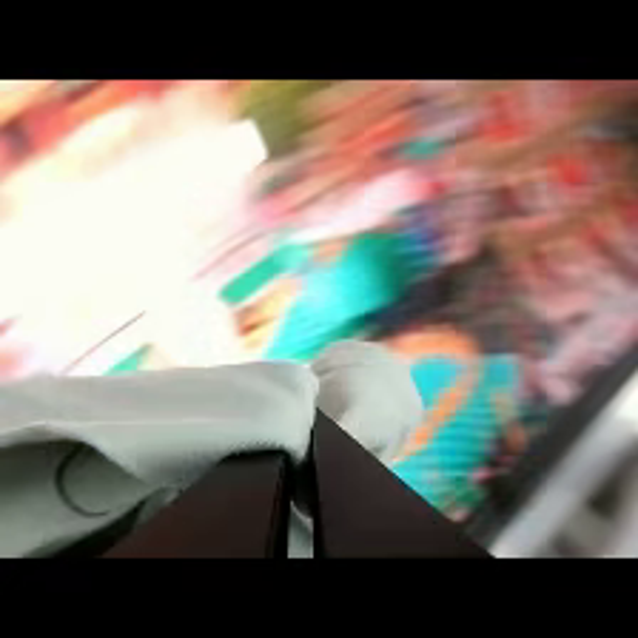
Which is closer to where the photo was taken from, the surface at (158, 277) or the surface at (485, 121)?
the surface at (158, 277)
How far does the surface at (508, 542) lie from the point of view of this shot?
23.1 inches
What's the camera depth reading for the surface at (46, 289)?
17.6 inches
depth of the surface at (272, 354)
20.2 inches
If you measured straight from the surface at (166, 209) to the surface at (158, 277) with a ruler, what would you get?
2.0 inches
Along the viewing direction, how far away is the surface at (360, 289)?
21.6 inches
